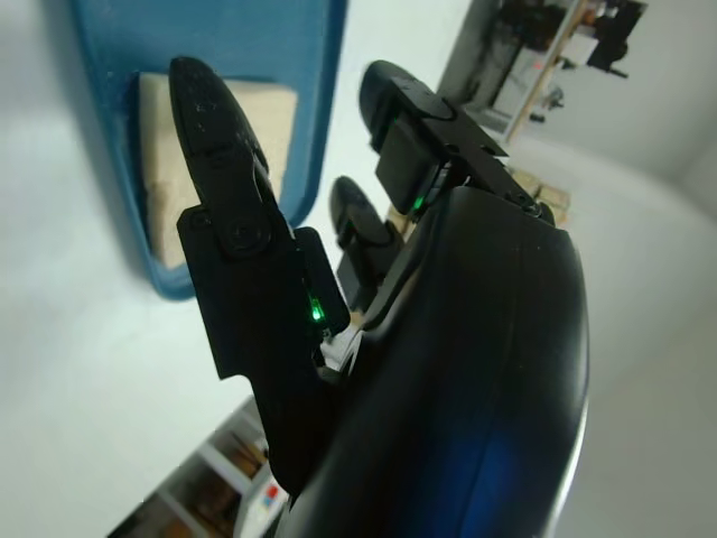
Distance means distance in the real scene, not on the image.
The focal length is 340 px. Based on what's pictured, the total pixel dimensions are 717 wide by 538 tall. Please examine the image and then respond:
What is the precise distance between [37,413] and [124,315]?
0.074 m

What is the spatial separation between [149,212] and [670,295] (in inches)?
164.65

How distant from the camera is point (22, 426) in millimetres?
195

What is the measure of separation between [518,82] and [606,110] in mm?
882

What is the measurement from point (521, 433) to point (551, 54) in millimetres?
3651

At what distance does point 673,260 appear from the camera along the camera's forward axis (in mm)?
2933

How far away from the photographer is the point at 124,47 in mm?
143

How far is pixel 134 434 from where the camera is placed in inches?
11.99

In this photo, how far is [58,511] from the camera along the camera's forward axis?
26.4 cm

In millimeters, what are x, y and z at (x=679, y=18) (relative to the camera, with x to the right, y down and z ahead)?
(2977, -2185, 2820)

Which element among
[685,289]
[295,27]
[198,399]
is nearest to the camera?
[295,27]

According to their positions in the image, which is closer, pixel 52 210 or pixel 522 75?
pixel 52 210

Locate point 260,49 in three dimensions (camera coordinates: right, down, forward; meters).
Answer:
(-0.052, -0.129, 0.203)

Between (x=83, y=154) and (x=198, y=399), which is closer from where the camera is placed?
(x=83, y=154)

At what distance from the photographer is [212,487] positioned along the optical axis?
2904mm

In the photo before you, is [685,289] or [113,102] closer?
[113,102]

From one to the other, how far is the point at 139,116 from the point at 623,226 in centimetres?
389.8

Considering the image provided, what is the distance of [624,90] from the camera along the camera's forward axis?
10.306ft

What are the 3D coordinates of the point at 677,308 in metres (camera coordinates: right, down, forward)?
(3.036, 0.418, 3.017)

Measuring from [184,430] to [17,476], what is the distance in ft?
0.630

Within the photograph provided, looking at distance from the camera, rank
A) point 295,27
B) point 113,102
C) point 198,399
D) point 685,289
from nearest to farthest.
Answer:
point 113,102
point 295,27
point 198,399
point 685,289

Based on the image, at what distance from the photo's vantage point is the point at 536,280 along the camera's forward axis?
0.214ft

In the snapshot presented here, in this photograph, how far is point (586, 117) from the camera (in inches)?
130.24
